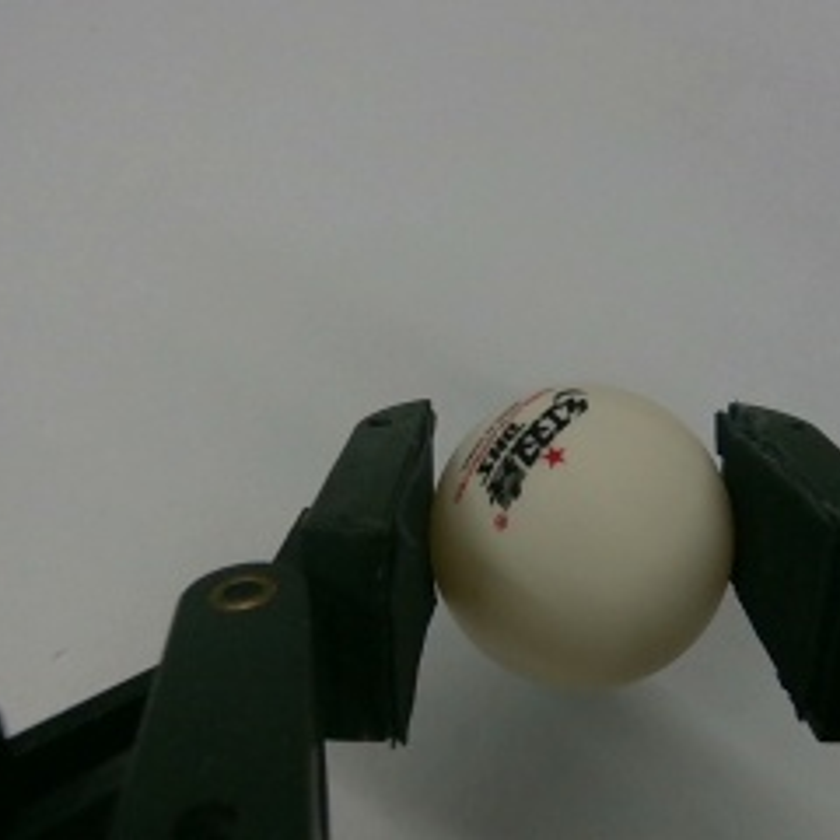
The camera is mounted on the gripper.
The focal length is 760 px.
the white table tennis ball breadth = 4 centimeters.
